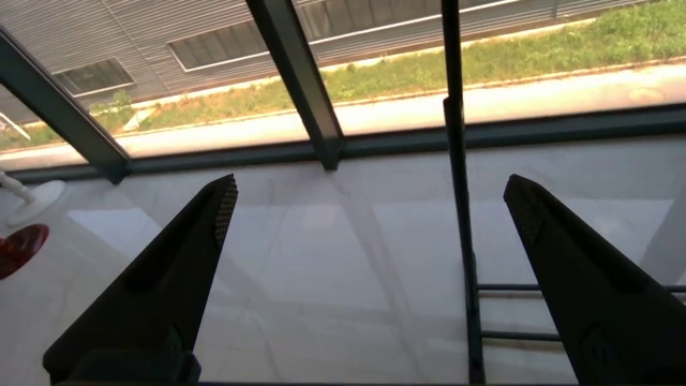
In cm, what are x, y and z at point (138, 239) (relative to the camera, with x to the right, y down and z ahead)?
(-82.0, 18.1, 141.1)

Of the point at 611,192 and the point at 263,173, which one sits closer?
the point at 611,192

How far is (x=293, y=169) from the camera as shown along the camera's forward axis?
54.56 inches

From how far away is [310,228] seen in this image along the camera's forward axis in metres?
1.17

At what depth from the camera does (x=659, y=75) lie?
1077mm

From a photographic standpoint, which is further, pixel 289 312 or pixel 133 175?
pixel 133 175

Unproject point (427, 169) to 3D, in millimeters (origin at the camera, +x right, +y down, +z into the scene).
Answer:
(295, -86, 1212)

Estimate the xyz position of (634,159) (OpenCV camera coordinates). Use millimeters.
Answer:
(849, -104, 1016)

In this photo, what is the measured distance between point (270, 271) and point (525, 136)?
3.053 feet

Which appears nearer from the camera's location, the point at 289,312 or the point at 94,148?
the point at 289,312

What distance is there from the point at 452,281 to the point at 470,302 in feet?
0.38

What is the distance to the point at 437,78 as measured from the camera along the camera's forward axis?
124.8cm

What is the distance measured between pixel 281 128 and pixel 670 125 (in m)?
1.27

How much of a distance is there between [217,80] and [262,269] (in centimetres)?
84.1

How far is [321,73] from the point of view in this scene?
1315mm

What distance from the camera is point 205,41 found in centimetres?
133.3

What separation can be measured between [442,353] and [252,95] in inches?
46.84

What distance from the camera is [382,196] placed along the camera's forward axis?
1191mm

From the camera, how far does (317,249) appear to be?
3.659 ft

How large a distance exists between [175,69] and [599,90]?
61.74 inches

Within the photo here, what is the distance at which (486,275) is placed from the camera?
946 millimetres
